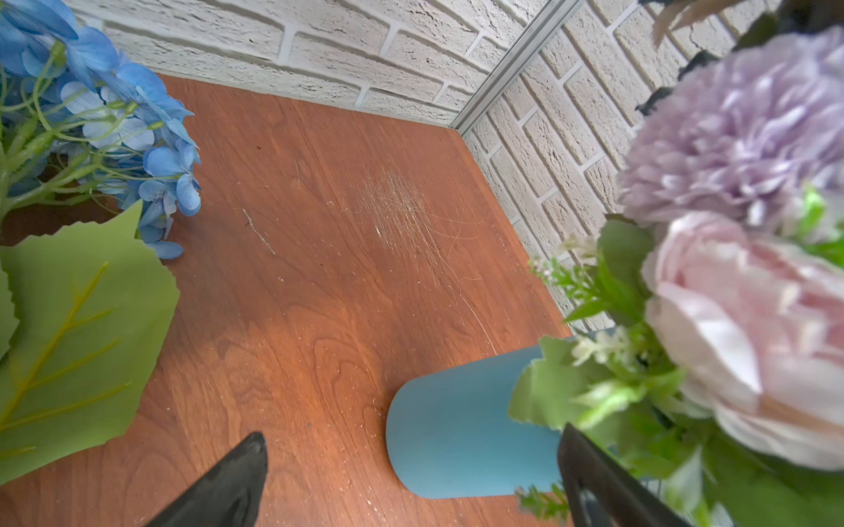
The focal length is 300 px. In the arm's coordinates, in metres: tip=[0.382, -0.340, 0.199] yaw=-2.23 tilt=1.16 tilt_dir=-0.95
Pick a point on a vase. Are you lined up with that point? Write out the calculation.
Vase: at (461, 451)
Going straight down, the gripper lands at: (275, 474)
Gap right in the picture ≈ 0.103 m
Gap up in the picture ≈ 0.012 m
Picture right, in the arm's axes = (cos(yaw), sin(yaw)) = (cos(-2.23), sin(-2.23)) = (-0.612, -0.790)
Picture up, in the arm's axes = (-sin(yaw), cos(yaw)) = (0.790, -0.612)
Move = gap right · picture right + gap up · picture up = 0.103 · (-0.612, -0.790) + 0.012 · (0.790, -0.612) = (-0.054, -0.089) m
Target = tip + move = (0.382, -0.340) + (-0.054, -0.089) = (0.328, -0.429) m
Distance to move = √((-0.054)² + (-0.089)²) = 0.104 m
Lined up (within 0.02 m)? 0.104 ≥ 0.02, so no
